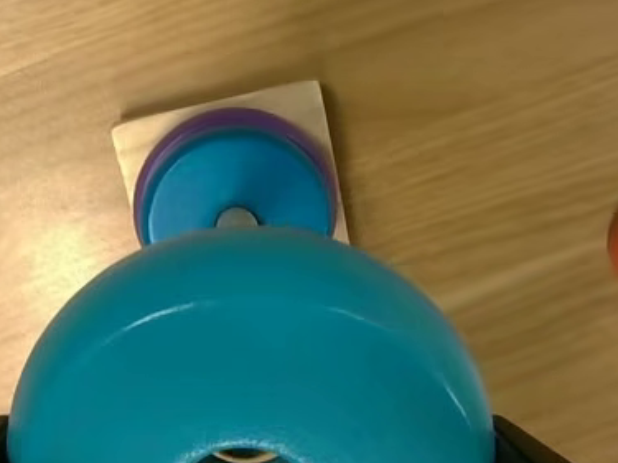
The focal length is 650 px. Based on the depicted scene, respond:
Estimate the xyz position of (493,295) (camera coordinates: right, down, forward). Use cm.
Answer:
(8.4, 3.0, 30.6)

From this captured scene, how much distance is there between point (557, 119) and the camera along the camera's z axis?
289mm

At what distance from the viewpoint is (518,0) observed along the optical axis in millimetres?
275

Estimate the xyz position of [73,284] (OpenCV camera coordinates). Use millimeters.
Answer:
(-105, 24, 278)

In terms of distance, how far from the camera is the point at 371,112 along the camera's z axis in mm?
277

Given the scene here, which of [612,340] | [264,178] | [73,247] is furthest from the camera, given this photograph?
[612,340]

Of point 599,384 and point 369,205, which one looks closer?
point 369,205

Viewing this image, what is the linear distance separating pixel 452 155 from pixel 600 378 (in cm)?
13.4

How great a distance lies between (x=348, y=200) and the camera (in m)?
0.28

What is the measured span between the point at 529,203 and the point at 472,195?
2.7cm

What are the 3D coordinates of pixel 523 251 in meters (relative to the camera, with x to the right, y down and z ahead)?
(0.096, 0.009, 0.302)

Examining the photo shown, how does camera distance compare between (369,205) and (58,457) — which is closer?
(58,457)

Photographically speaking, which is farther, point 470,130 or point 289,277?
point 470,130

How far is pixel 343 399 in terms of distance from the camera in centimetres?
7.3

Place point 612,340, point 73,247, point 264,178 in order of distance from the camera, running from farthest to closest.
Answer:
1. point 612,340
2. point 73,247
3. point 264,178

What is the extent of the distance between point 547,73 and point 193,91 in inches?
5.88

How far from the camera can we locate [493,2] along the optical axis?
27.3 cm

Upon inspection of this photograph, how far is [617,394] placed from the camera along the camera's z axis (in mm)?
327

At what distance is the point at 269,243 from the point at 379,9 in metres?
0.21

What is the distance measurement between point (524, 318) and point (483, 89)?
0.354 feet

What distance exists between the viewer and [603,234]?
1.001 feet

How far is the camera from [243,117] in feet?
0.77

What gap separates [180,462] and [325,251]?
0.100ft
